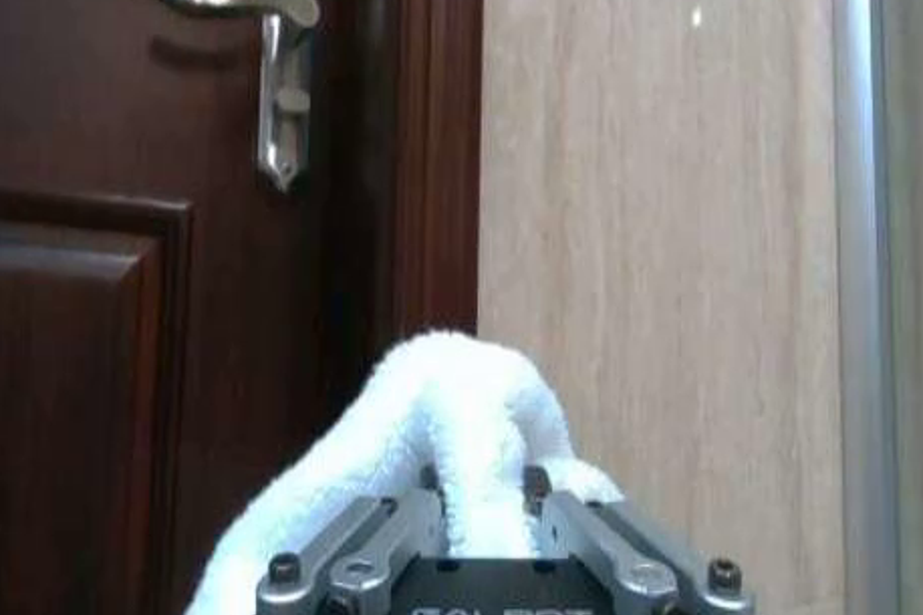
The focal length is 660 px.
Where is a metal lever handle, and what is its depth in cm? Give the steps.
Pixel: (289, 3)
Endpoints: (163, 0), (318, 7)
Span in pixels = √((318 − 163)² + (7 − 0)²) = 155 px
True span ≈ 11.3 cm
Distance from the camera = focal length × true span ÷ span in pixels = 660 × 11.3 ÷ 155 = 48.1 cm
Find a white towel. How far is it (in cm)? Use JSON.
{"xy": [464, 406], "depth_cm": 20.5}
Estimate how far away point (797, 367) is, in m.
0.69
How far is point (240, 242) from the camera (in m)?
0.53
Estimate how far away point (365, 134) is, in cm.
51.2
